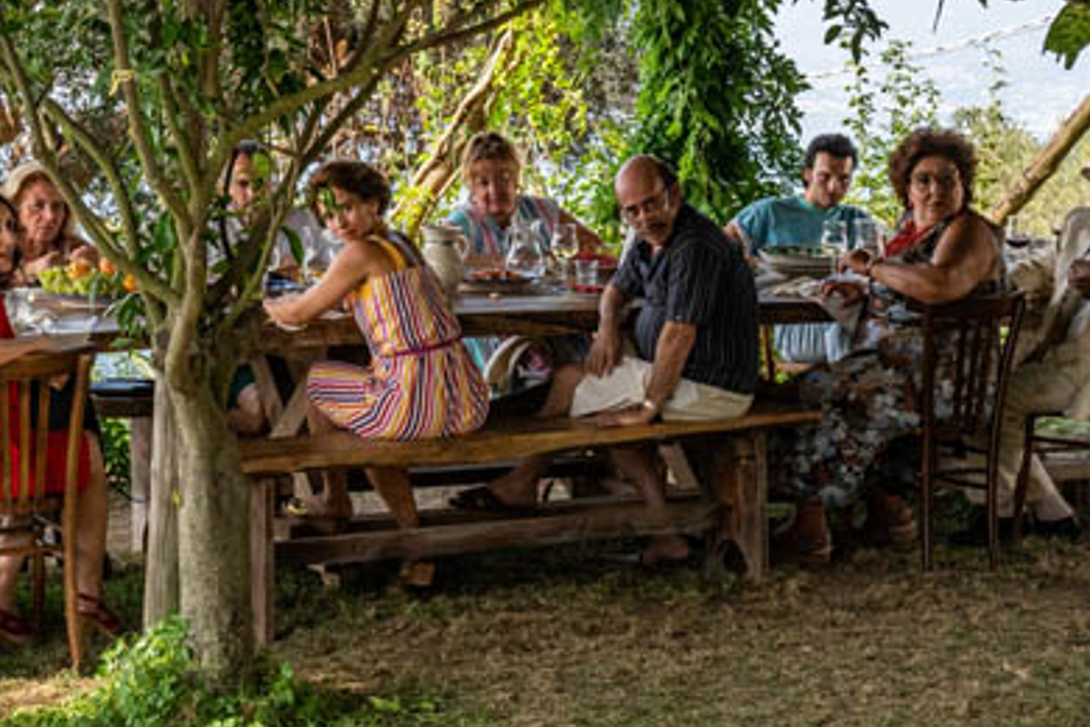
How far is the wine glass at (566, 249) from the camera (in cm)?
775.6
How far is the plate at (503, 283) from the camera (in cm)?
681.2
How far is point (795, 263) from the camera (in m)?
6.938
